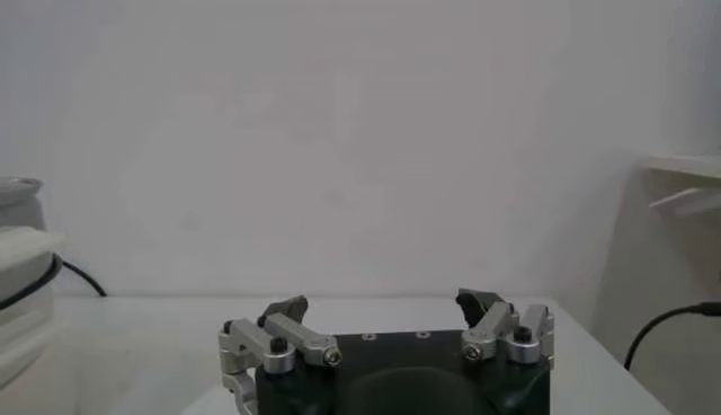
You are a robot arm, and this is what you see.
The camera sees pixel (558, 78) at a depth of 0.491 meters.
The estimated depth of pixel (470, 36) from the camera is 0.484 meters.
Pixel (292, 20) sits 0.491 meters from the camera.
In this image, the depth of pixel (42, 96) is roughly 0.534 meters.
Comparing pixel (526, 196) and pixel (38, 360), the smaller distance from the camera belongs to pixel (38, 360).
The estimated depth of pixel (637, 317) from the camera is 0.572 meters.
A straight line from pixel (38, 360) to pixel (470, 36) would be 0.560 meters long.
The 3D distance between pixel (637, 317) and pixel (526, 196) comes to 0.268 meters.
